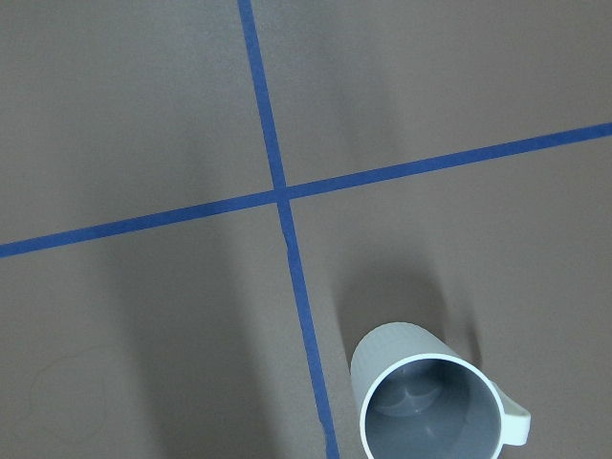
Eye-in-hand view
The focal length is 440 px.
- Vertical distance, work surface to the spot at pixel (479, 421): 6.8cm
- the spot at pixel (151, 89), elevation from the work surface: 0.0cm
